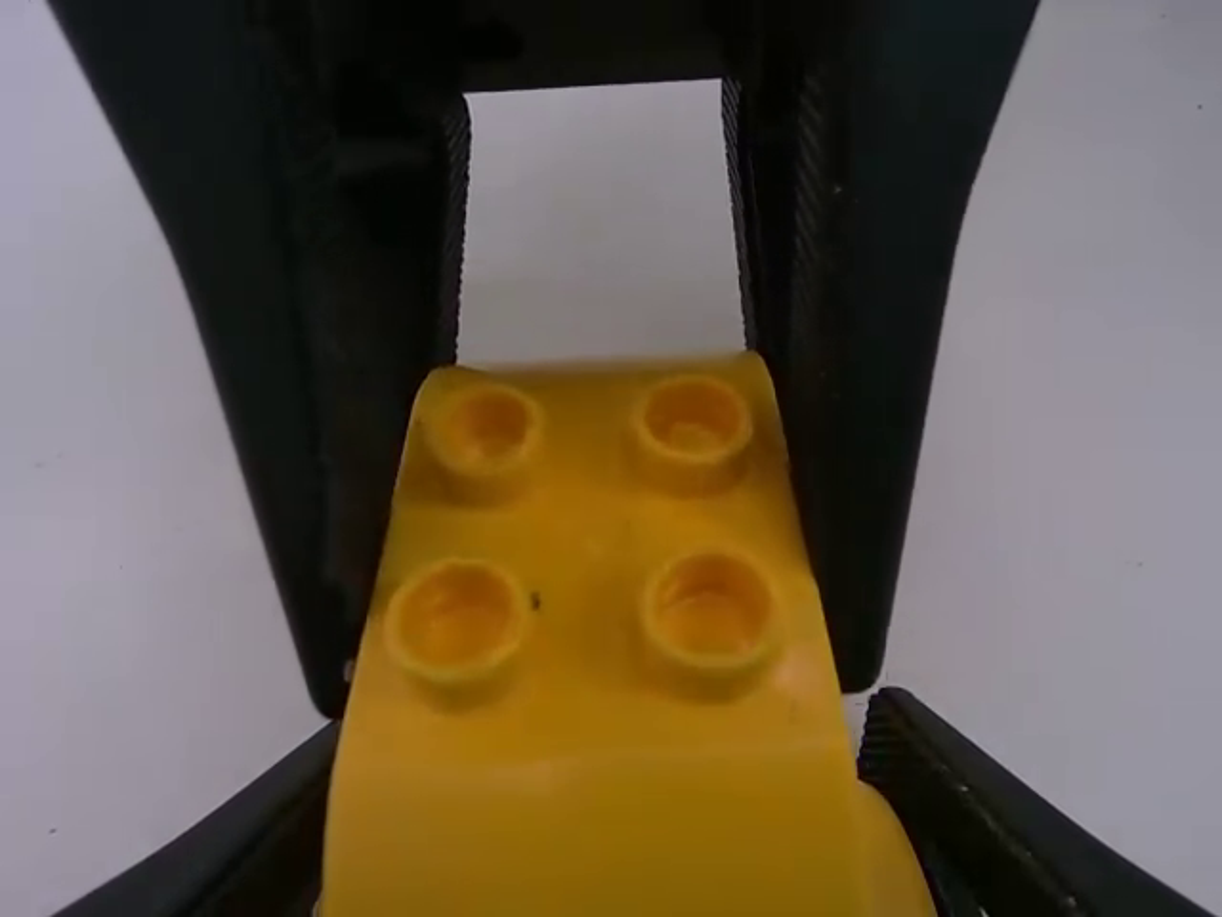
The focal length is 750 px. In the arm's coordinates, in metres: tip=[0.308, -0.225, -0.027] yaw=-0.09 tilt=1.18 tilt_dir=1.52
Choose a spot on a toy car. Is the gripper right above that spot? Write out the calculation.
Toy car: pixel (594, 822)
Spot straight below the gripper: (631, 736)
Error right in the picture ≈ 0.002 m
Error up in the picture ≈ -0.023 m
Picture right, in the arm's axes = (cos(yaw), sin(yaw)) = (cos(-0.09), sin(-0.09)) = (0.996, -0.090)
Picture up, in the arm's axes = (-sin(yaw), cos(yaw)) = (0.090, 0.996)
Move = error right * picture right + error up * picture up = 0.002 * (0.996, -0.090) + (-0.023) * (0.090, 0.996) = (0.000, -0.023) m
Target = tip + move = (0.308, -0.225) + (0.000, -0.023) = (0.308, -0.248) m
Distance to move = sqrt(0.000^2 + (-0.023)^2) = 0.023 m
Lined up (within 0.02 m)? 0.023 >= 0.02, so no
